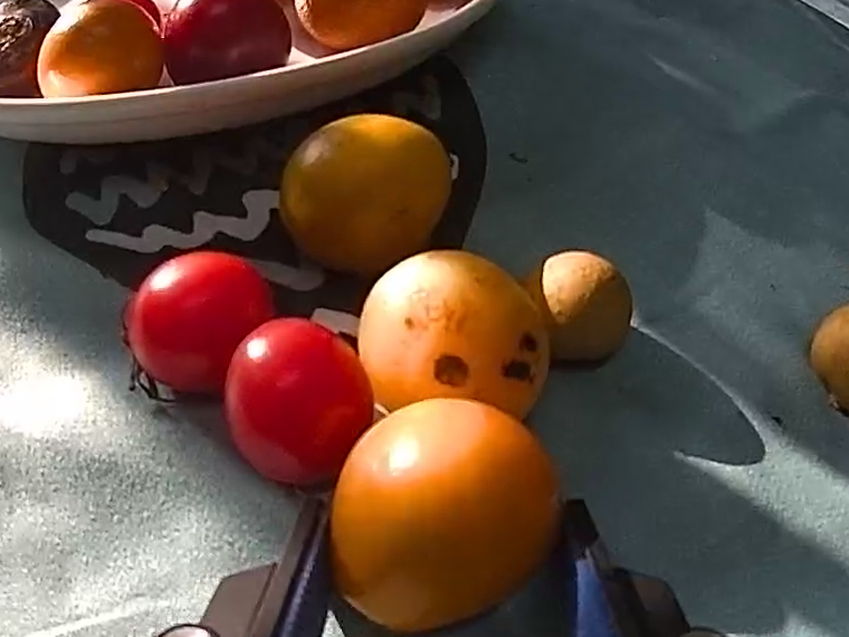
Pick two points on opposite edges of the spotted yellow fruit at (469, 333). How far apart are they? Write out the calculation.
Real size ≈ 3.8 cm
Opposite edges: (358, 326), (551, 339)
Size in pixels = √((551 - 358)² + (339 - 326)²) = 193 px
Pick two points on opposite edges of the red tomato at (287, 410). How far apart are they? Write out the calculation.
Real size ≈ 3.0 cm
Opposite edges: (252, 468), (336, 333)
Size in pixels = √((336 - 252)² + (468 - 333)²) = 159 px
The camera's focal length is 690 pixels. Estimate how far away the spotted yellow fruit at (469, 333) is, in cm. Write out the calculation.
Distance from the camera = focal length · real size / size in pixels = 690 · 3.8 / 193 = 13.6 cm
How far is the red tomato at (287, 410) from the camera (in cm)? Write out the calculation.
Distance from the camera = focal length · real size / size in pixels = 690 · 3.0 / 159 = 13.0 cm
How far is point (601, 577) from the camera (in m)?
0.097
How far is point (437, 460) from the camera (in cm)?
10.4
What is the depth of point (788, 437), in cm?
15.5
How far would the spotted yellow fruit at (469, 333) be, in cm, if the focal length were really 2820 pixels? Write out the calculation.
Distance from the camera = focal length · real size / size in pixels = 2820 · 3.8 / 193 = 55.5 cm
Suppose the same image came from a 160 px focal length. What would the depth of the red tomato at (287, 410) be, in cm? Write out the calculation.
Distance from the camera = focal length · real size / size in pixels = 160 · 3.0 / 159 = 3.0 cm
